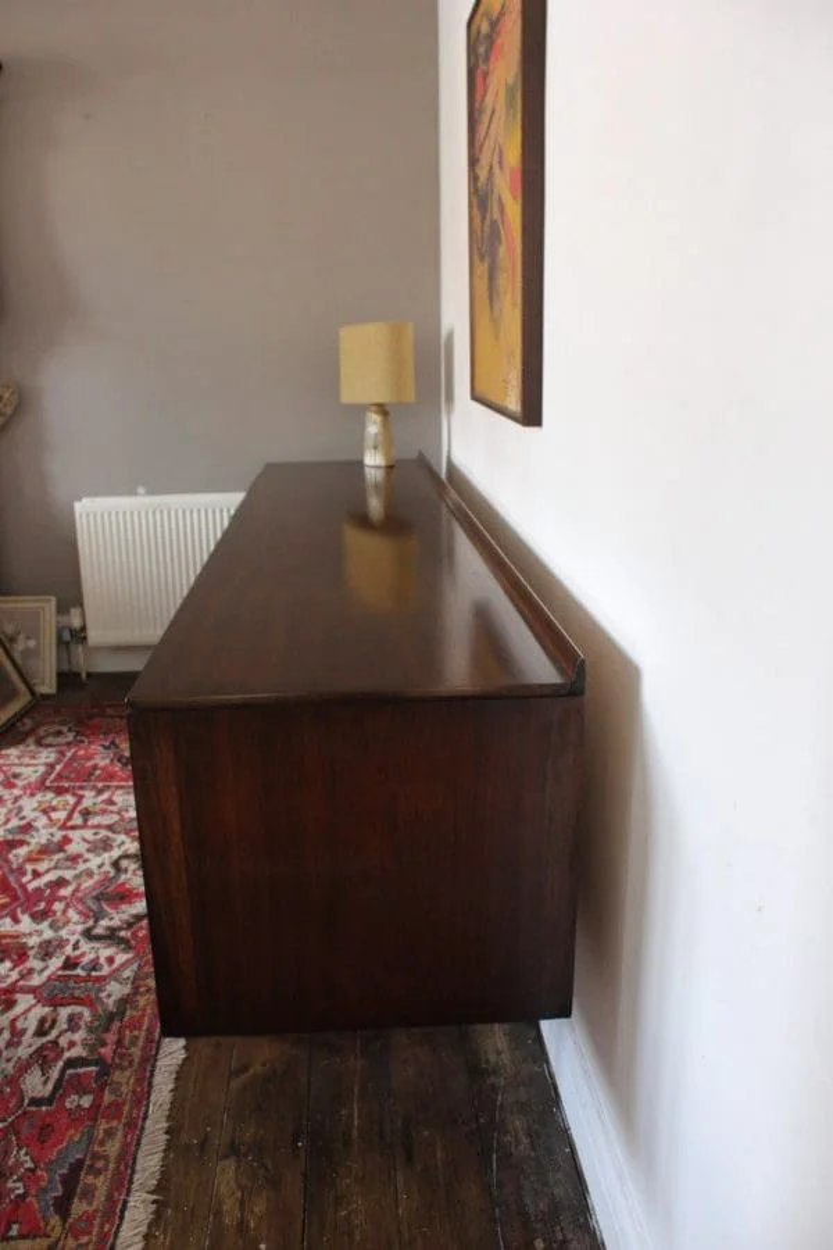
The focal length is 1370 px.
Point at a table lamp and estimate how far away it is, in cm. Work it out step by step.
Position in the image: (378, 379)
Opposite edges: (376, 321), (378, 467)
Size in pixels = √((378 − 376)² + (467 − 321)²) = 146 px
Real size ≈ 39.8 cm
Distance from the camera = focal length × real size / size in pixels = 1370 × 39.8 / 146 = 373.5 cm
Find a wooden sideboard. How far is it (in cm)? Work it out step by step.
Position in the image: (357, 770)
Opposite edges: (357, 465), (357, 1024)
Size in pixels = 1024 − 465 = 559 px
Real size ≈ 80.9 cm
Distance from the camera = focal length × real size / size in pixels = 1370 × 80.9 / 559 = 198.3 cm
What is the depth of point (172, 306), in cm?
421.2
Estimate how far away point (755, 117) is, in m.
1.528
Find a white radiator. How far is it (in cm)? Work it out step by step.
Position in the image: (143, 560)
Opposite edges: (88, 639), (195, 495)
Size in pixels = √((195 − 88)² + (639 − 495)²) = 179 px
Real size ≈ 56.9 cm
Distance from the camera = focal length × real size / size in pixels = 1370 × 56.9 / 179 = 435.5 cm
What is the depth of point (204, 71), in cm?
401.8
